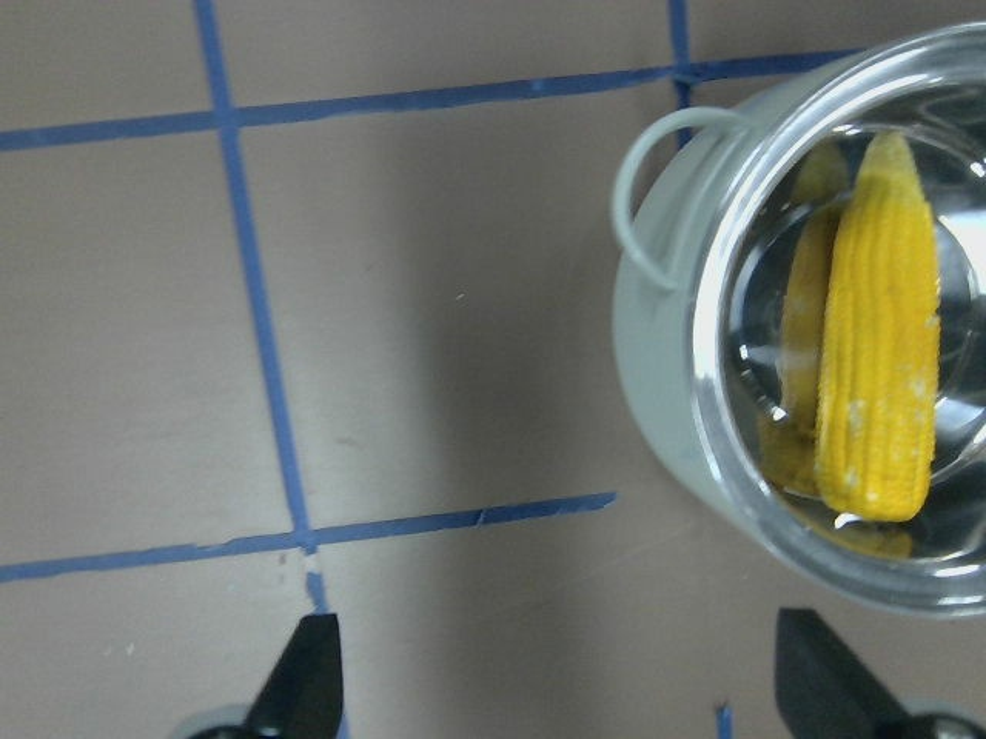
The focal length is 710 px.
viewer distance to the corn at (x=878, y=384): 0.324m
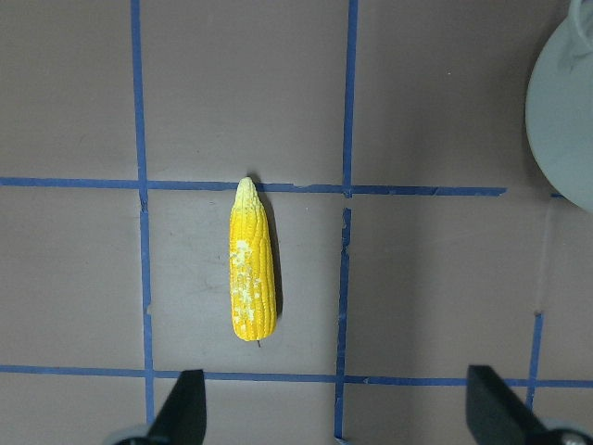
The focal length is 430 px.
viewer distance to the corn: 0.470m
